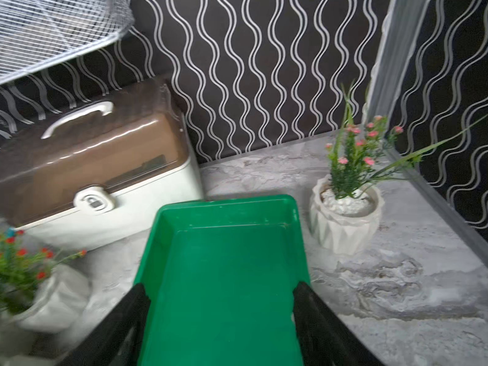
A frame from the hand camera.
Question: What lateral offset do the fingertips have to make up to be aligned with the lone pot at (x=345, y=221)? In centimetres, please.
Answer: right by 15.8 centimetres

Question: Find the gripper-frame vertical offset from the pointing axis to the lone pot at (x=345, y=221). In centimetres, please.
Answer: down by 7.8 centimetres

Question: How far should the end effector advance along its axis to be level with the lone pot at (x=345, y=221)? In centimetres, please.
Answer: ~15.5 centimetres

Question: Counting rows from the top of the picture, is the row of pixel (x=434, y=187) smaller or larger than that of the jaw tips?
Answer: smaller

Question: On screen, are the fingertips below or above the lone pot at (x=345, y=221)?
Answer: below

